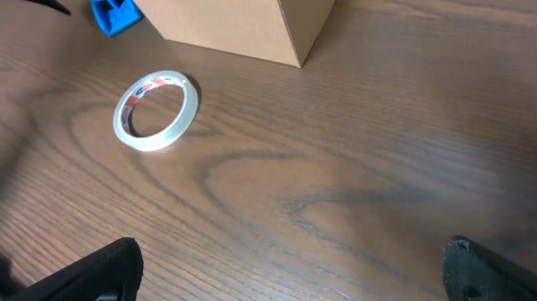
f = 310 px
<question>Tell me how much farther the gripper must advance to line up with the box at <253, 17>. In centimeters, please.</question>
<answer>roughly 22.8 cm</answer>
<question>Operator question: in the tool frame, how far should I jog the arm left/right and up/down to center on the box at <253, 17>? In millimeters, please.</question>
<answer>34 mm left / 64 mm up</answer>
